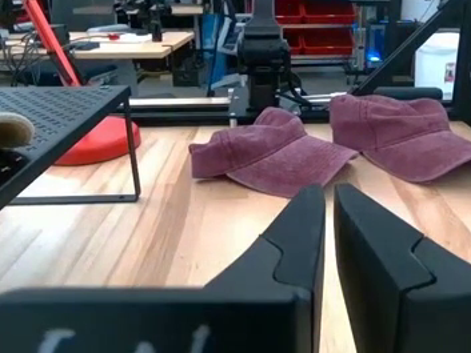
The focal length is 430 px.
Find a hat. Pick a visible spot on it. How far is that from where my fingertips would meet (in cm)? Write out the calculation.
Where the fingertips would meet: at (332, 206), depth ≈ 11.0 cm
Hat: at (278, 160), depth ≈ 53.2 cm
Ahead = object depth - fingertip depth = 53.2 - 11.0 = 42.2 cm
Right of the fingertips ≈ -2.7 cm
Down from the fingertips ≈ 1.7 cm
Straight-line distance = √(ahead² + right² + down²) = √(42.2² + (-2.7)² + 1.7²) = 42.3 cm
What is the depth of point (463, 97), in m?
0.797
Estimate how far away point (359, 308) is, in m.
0.081
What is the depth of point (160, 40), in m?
2.346
